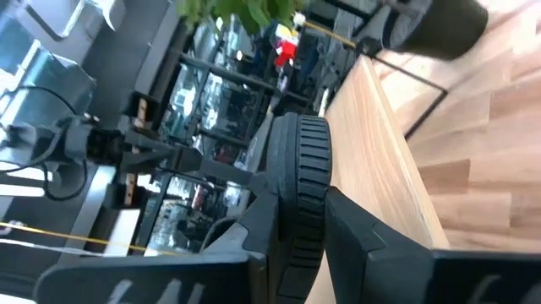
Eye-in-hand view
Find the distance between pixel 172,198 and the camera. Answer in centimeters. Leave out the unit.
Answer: 339.9
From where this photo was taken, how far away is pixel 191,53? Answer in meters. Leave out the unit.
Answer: 3.682
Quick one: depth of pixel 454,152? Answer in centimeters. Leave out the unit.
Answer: 35.9
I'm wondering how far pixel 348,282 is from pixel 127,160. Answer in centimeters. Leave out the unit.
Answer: 43.4
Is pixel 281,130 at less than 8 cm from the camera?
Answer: No
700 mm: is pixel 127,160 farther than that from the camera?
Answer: No
